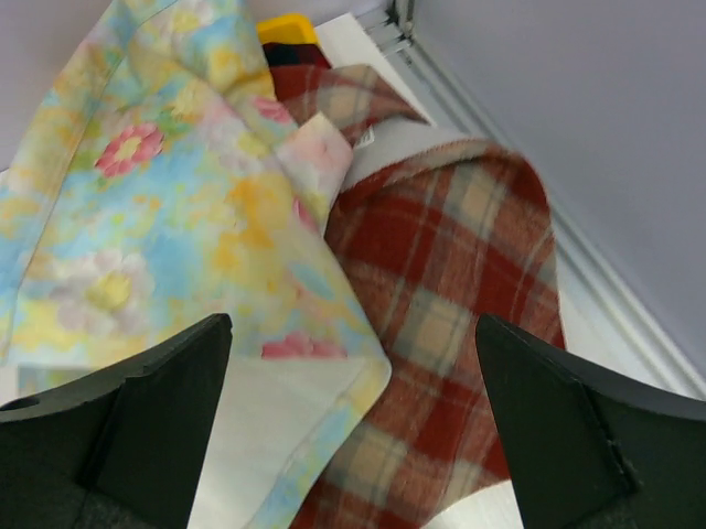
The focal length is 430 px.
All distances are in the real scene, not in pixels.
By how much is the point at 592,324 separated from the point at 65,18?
53.1 centimetres

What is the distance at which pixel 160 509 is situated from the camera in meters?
0.097

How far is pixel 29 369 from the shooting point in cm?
21.2

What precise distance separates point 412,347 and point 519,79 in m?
0.312

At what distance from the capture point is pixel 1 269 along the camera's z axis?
8.41 inches

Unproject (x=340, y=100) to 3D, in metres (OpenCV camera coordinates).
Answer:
(-0.012, -0.120, 0.306)

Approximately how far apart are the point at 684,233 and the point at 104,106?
44.5 cm

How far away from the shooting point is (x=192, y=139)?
0.256 meters

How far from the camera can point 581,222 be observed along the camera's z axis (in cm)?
42.9

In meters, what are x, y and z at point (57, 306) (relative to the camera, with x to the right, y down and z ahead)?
(-0.149, 0.019, 0.213)

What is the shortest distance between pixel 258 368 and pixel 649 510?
200 mm

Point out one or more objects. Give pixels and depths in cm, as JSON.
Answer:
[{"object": "pale floral skirt", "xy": [189, 187], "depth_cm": 23.9}]

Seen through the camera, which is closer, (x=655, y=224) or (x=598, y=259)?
(x=655, y=224)

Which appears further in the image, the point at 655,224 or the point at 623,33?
the point at 655,224

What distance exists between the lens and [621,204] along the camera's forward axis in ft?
1.273

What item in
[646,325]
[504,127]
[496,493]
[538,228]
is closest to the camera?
[538,228]

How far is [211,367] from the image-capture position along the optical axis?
0.429 ft

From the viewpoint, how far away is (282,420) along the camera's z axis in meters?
0.242
